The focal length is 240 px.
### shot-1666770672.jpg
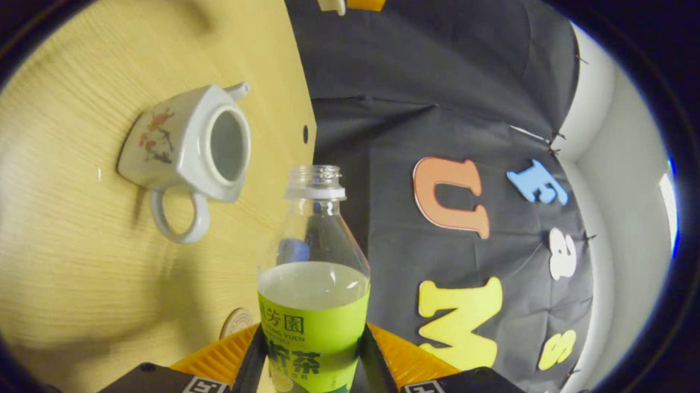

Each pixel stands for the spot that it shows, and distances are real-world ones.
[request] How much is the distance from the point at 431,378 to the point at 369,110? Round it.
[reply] 102cm
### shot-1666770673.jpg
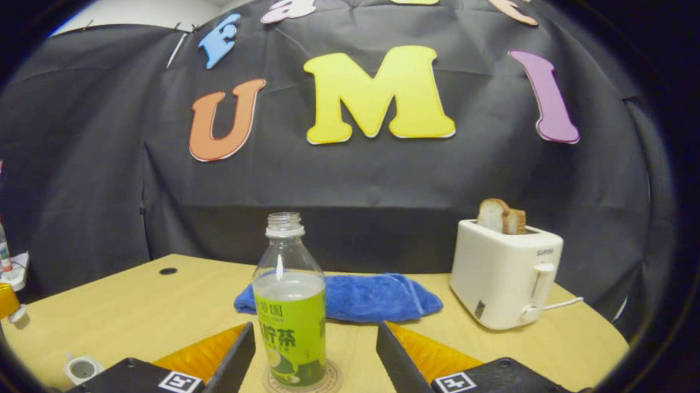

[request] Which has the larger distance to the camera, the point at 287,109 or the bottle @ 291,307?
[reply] The point at 287,109
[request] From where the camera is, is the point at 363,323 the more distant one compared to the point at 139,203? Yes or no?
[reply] No
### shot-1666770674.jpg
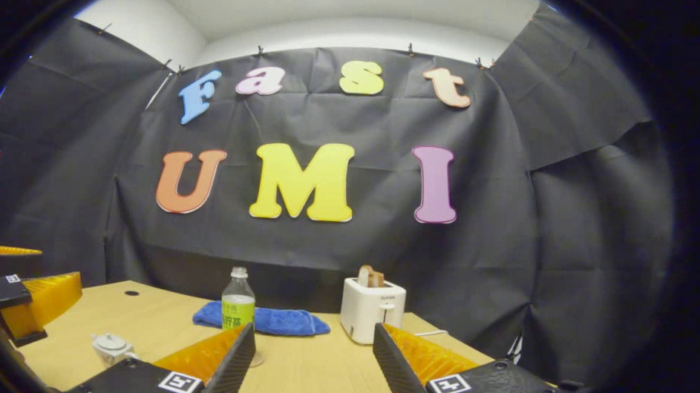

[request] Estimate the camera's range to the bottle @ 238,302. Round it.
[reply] 34cm
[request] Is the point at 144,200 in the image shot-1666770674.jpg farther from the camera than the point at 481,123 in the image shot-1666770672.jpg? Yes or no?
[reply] No
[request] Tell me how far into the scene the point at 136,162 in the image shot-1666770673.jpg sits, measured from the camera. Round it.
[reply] 73cm
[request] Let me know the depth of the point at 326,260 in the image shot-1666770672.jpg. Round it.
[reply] 10cm
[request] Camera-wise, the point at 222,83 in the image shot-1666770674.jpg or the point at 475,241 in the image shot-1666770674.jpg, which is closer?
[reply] The point at 475,241 in the image shot-1666770674.jpg
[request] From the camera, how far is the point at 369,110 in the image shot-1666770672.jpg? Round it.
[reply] 95cm
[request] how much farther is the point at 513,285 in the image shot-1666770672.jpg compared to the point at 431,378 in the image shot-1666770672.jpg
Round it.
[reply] 57cm
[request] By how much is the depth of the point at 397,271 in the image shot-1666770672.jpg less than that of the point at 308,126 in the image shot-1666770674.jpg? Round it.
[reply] 27cm
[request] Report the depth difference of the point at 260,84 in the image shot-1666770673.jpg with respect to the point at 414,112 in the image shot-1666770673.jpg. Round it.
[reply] 14cm
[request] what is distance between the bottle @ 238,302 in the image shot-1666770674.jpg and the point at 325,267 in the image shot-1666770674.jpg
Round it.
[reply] 41cm
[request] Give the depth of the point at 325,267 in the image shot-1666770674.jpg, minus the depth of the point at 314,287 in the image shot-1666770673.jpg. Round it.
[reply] 56cm
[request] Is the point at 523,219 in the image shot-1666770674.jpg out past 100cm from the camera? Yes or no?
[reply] No
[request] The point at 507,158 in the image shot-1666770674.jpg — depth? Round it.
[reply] 78cm
